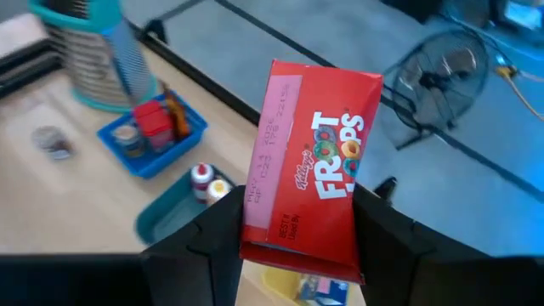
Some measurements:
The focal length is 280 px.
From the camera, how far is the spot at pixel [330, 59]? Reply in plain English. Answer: The distance between the camera and the spot at pixel [330, 59] comes out to 200.6 cm.
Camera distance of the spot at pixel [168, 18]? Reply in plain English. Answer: Along the camera's viewing axis, the spot at pixel [168, 18] is 201.3 cm out.
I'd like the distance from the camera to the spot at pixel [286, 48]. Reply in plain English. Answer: Looking through the camera, the spot at pixel [286, 48] is about 202.6 cm away.
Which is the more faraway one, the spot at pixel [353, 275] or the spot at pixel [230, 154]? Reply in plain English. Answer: Between the spot at pixel [353, 275] and the spot at pixel [230, 154], the greater distance from the camera belongs to the spot at pixel [230, 154].
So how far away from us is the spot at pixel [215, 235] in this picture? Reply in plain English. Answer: The spot at pixel [215, 235] appears at a camera distance of 6.6 cm.
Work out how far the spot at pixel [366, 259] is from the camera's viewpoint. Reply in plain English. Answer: Relative to the camera, the spot at pixel [366, 259] sits at a depth of 8.3 cm.
